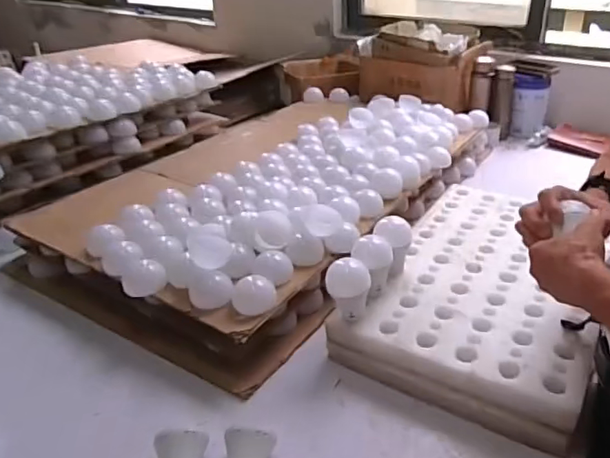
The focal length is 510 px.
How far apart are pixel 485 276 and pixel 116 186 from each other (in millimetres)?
814

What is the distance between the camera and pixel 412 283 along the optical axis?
0.846 m

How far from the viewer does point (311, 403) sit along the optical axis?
2.425 ft

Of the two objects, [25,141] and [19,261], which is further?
[25,141]

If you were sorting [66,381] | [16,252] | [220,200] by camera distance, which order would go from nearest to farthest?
[66,381]
[220,200]
[16,252]

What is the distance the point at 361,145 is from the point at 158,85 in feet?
1.976

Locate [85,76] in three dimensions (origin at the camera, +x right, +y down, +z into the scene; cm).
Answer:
(-60.6, -42.9, 152.2)

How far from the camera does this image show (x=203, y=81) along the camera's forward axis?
152.4 cm

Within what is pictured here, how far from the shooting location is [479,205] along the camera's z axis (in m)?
1.054

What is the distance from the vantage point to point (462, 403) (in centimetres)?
67.0

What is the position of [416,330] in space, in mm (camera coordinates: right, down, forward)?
(165, 149, 741)

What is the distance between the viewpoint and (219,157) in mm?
1285

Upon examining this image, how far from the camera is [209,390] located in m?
0.786

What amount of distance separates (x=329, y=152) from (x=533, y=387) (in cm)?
74.7

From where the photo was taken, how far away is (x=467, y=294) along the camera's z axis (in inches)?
31.77

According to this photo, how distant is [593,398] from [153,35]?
2.635 m

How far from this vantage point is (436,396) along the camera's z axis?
0.685 metres

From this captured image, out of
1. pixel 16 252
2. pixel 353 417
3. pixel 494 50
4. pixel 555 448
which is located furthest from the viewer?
pixel 494 50

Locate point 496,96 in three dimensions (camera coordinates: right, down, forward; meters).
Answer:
(0.594, -0.411, 1.524)

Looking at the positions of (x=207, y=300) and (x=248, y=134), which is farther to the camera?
(x=248, y=134)

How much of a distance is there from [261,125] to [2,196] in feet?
2.115

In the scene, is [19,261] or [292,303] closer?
[292,303]

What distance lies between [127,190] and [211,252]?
1.313ft
